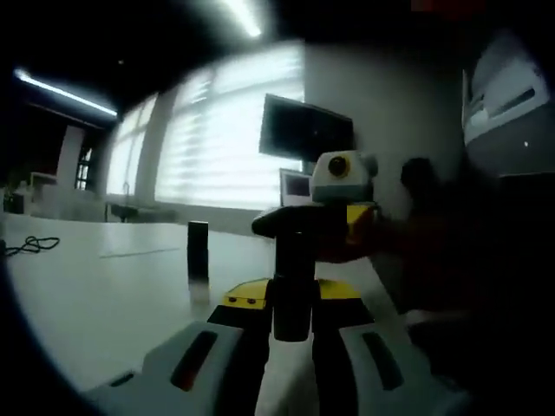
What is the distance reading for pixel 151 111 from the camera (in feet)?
7.405

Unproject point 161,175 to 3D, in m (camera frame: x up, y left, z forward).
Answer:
(0.306, 1.482, 1.885)

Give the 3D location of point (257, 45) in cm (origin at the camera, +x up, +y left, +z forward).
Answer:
(198.7, 32.4, 172.6)

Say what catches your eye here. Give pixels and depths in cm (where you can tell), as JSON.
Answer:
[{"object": "cable", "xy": [30, 245]}, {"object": "dark bottle", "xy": [293, 287], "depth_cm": 10.2}, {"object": "white table", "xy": [104, 294]}, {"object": "dark cap", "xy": [198, 250], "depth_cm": 23.0}]

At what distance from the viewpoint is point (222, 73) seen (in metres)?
1.821

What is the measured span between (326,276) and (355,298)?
13.58 inches

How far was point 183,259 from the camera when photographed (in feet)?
1.400

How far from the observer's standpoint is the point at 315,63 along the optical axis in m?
1.414

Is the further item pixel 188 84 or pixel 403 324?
pixel 188 84

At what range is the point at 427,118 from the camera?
1.022 meters

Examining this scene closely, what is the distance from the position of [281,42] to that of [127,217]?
105.99 inches

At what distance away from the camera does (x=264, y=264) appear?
1.577 feet

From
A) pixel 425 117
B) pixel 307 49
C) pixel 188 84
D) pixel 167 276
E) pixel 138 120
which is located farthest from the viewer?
pixel 138 120

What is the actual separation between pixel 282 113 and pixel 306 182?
43.4cm

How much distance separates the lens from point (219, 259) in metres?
0.483

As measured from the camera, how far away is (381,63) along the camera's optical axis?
1.185 meters

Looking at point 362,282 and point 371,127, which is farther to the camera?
point 371,127

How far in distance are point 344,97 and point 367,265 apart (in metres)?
1.326
